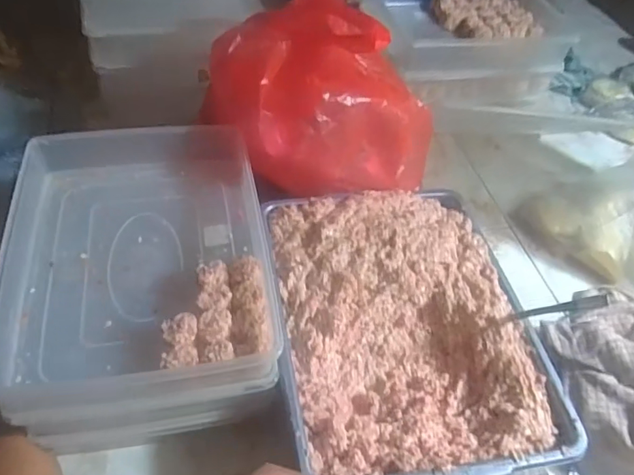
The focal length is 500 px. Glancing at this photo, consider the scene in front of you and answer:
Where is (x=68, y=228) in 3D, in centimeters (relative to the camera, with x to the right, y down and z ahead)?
(-32.3, -1.2, 63.1)

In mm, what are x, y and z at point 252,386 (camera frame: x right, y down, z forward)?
(-69, 157, 524)

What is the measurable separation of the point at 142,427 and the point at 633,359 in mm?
596

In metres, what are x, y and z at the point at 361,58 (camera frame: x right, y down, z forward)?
(0.061, -0.248, 0.697)

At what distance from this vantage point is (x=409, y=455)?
1.670 ft

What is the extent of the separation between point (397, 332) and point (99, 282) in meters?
0.37

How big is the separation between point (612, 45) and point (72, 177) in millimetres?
1405

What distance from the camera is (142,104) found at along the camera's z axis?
3.080 ft

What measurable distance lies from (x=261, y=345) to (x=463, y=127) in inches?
27.74

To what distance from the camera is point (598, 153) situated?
3.536 ft

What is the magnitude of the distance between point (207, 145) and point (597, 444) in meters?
0.63

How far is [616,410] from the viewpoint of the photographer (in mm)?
614

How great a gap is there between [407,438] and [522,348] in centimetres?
17.8

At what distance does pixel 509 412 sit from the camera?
558mm

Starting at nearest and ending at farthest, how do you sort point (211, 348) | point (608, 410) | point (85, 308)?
point (211, 348) → point (85, 308) → point (608, 410)

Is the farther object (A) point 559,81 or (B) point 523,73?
(A) point 559,81

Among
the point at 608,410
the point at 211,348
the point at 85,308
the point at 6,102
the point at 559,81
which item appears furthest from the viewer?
the point at 559,81

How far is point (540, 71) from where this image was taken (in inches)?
40.22

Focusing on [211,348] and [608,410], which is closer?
[211,348]

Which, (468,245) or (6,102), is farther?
(6,102)

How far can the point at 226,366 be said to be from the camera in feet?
1.62

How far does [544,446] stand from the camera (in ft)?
1.76

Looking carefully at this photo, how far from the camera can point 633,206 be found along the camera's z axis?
0.83 metres
